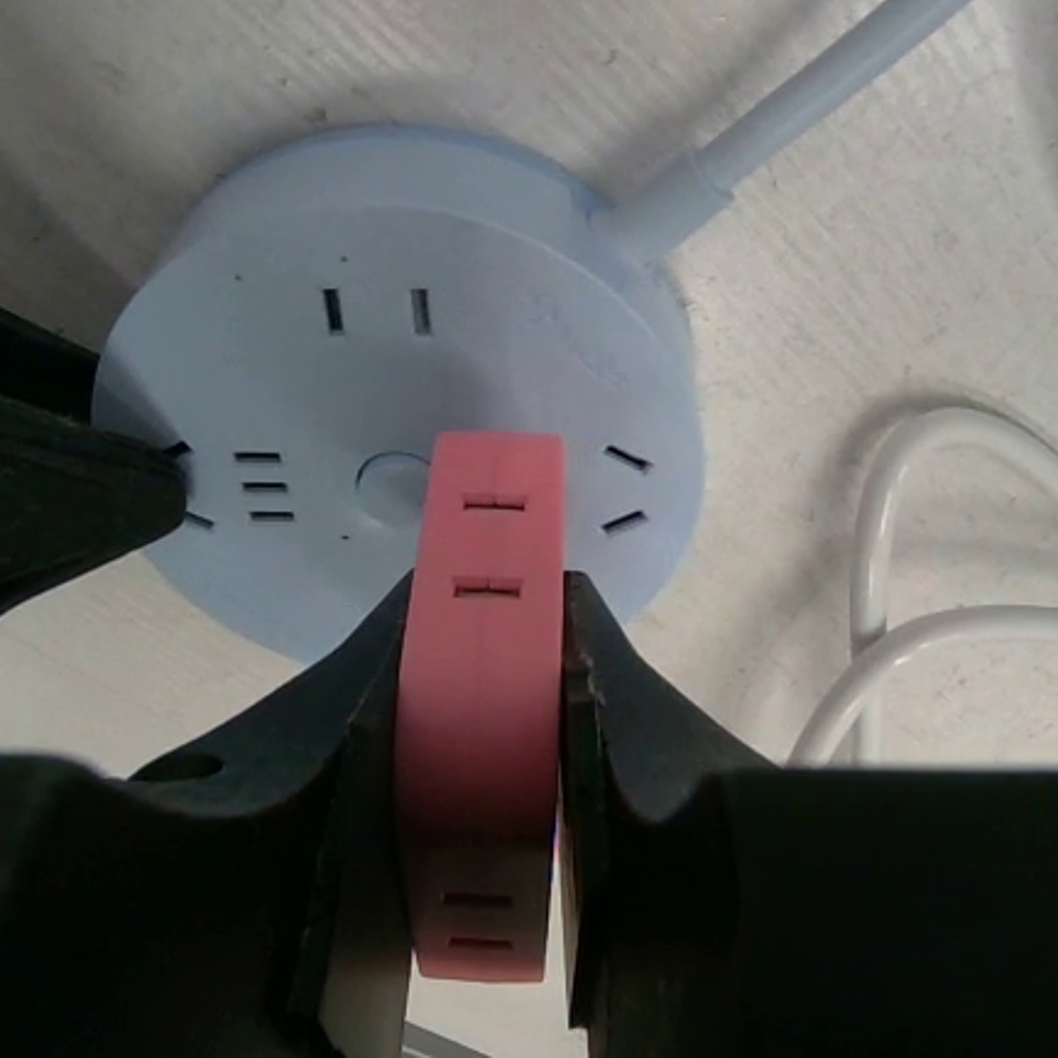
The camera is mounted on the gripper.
**Can u tell how long the plug is
Report lengths in centimeters. Digits only.**
6.6

**Judging by the image, how wide do you think the plug is in centimeters? Digits only.**
1.6

**distance from the socket hub @ (x=491, y=253) to the plug @ (x=488, y=691) in centimeters? Digits only.**
6.4

**In this picture, how far from the camera is the plug in centimeters? Digits only.**
9.5

